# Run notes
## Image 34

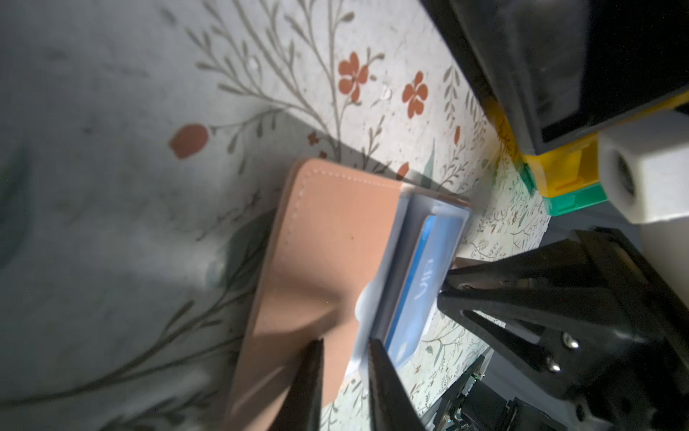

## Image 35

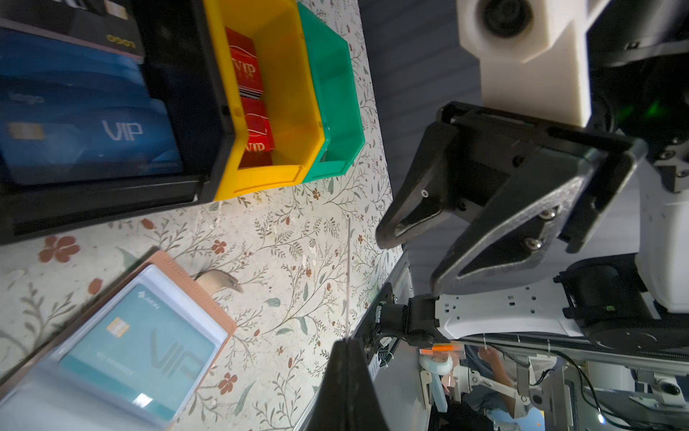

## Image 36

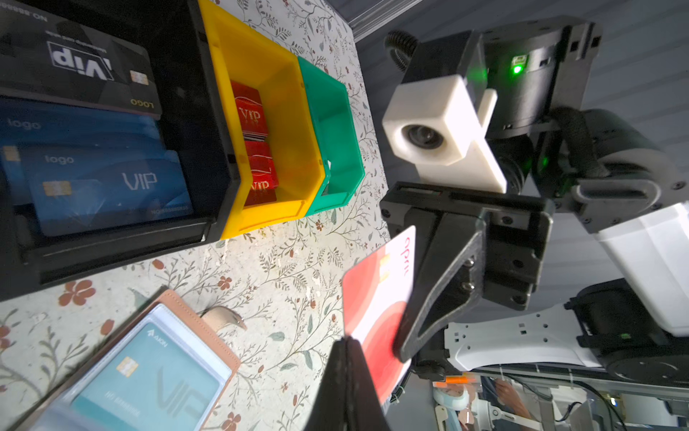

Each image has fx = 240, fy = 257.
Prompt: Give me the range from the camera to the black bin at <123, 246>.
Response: 15.5 cm

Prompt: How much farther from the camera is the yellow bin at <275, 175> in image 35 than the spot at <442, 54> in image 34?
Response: 16.0 cm

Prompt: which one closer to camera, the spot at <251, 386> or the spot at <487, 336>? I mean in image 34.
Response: the spot at <251, 386>

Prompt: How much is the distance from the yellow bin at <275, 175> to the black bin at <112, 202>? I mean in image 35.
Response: 13.9 cm

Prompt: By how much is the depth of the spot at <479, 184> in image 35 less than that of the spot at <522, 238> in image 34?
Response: 23.1 cm

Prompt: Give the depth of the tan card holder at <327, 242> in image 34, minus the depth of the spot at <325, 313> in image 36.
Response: -29.9 cm

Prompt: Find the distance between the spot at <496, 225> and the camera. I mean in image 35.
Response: 10.8 cm

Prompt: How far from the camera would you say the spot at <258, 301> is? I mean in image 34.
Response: 6.7 cm

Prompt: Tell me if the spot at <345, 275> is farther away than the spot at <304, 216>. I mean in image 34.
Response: yes

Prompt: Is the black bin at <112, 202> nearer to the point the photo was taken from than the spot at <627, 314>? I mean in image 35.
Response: yes

